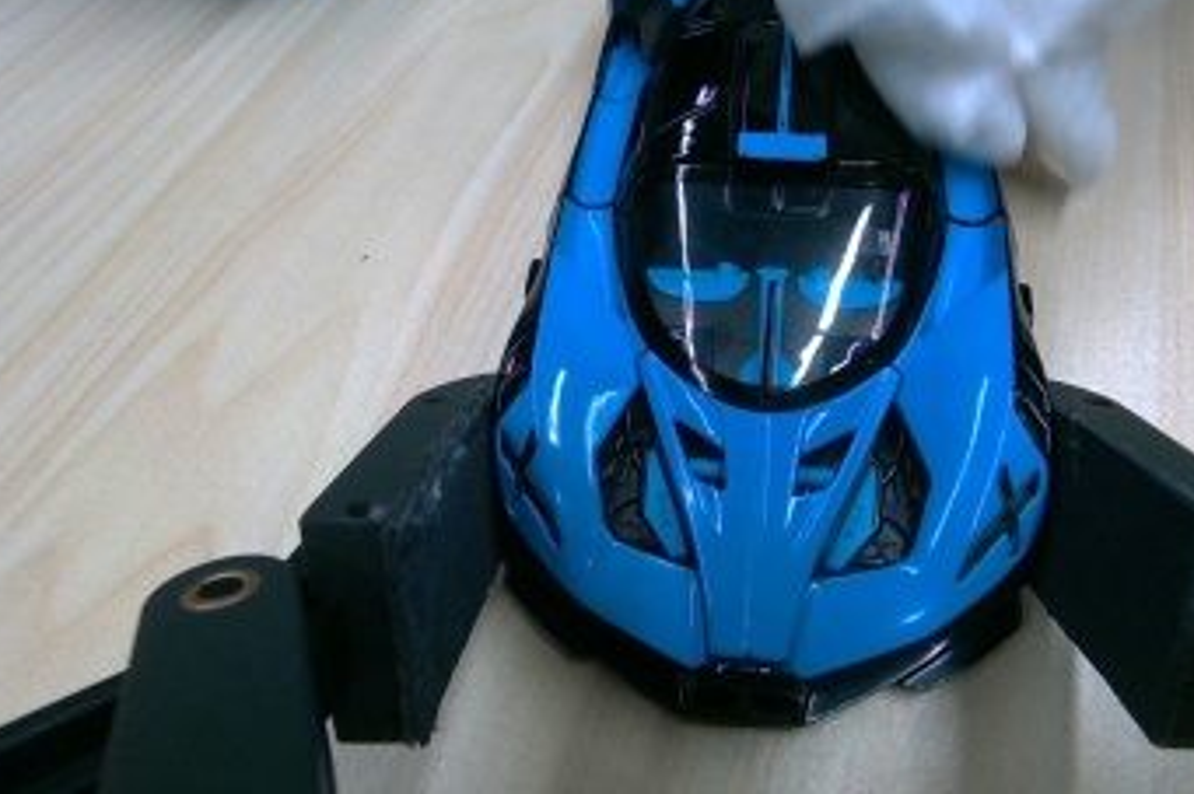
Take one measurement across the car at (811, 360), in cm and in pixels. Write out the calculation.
Actual span: about 6.1 cm
Endpoints: (528, 295), (1050, 416)
Apparent span = sqrt((1050 - 528)^2 + (416 - 295)^2) = 536 px
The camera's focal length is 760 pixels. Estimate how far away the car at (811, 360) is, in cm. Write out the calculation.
Distance from the camera = focal length * actual span / apparent span = 760 * 6.1 / 536 = 8.6 cm
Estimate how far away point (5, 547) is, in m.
0.113
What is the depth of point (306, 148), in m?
0.154
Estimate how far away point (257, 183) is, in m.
0.150
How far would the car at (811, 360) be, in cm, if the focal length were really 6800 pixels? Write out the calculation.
Distance from the camera = focal length * actual span / apparent span = 6800 * 6.1 / 536 = 77.4 cm
